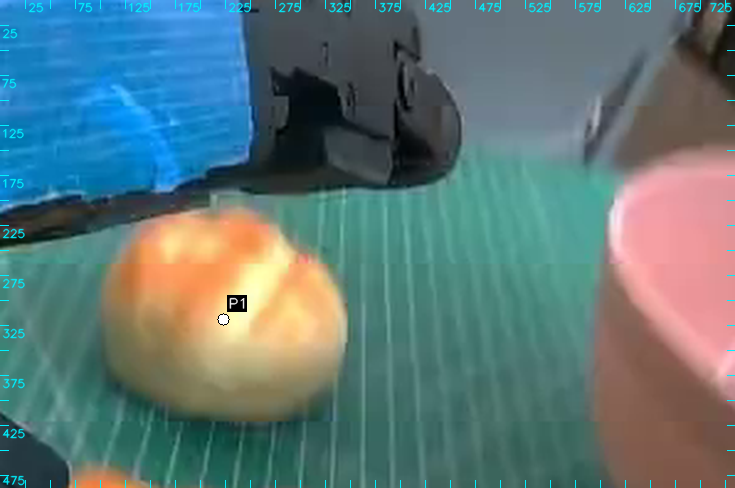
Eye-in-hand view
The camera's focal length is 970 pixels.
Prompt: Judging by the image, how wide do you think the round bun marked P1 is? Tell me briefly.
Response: Measured across, the round bun marked P1 comes to 7.5 cm.

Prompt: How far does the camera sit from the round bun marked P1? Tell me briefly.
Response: The distance from the camera to the round bun marked P1 is 28.2 cm.

